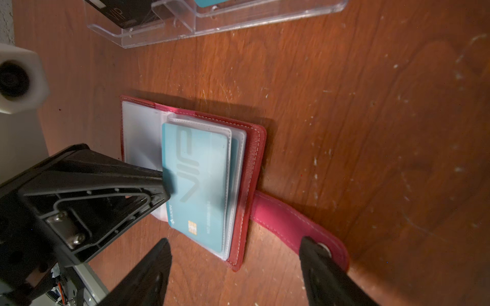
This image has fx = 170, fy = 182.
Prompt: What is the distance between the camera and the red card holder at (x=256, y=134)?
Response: 10.8 centimeters.

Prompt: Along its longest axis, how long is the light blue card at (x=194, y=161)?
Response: 8.0 centimeters.

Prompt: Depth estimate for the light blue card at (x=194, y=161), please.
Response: 11.2 centimeters.

